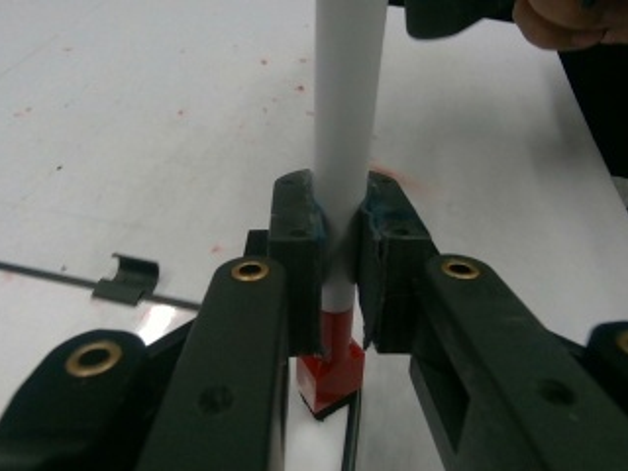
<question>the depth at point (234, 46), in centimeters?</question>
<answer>~29.4 cm</answer>
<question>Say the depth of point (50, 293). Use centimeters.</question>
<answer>~14.8 cm</answer>
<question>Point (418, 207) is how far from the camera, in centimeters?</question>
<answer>~19.6 cm</answer>
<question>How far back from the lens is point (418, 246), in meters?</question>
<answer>~0.079 m</answer>
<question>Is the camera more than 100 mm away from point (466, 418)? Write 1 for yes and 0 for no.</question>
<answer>0</answer>
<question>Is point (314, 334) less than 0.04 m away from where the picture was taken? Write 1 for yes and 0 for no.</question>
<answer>0</answer>
